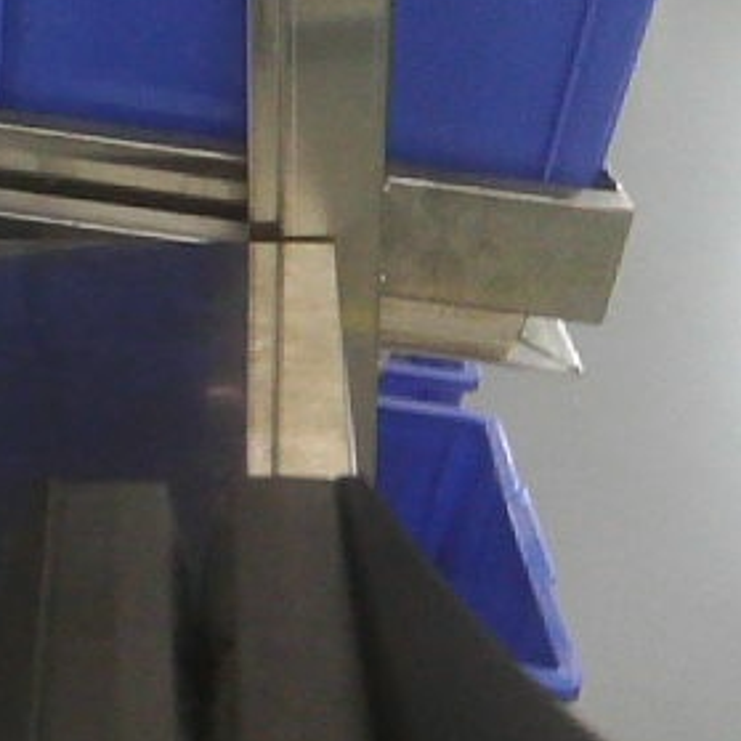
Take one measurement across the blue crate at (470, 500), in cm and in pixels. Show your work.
Real size ≈ 25.2 cm
Opposite edges: (395, 399), (567, 628)
Size in the image = √((567 - 395)² + (628 - 399)²) = 286 px
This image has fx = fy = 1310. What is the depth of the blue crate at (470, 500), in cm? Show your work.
Depth = focal length · real size / size in the image = 1310 · 25.2 / 286 = 115.4 cm
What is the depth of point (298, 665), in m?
0.09
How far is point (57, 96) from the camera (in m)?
0.69
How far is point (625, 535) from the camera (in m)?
1.61
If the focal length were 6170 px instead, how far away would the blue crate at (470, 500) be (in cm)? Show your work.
Depth = focal length · real size / size in the image = 6170 · 25.2 / 286 = 543.7 cm
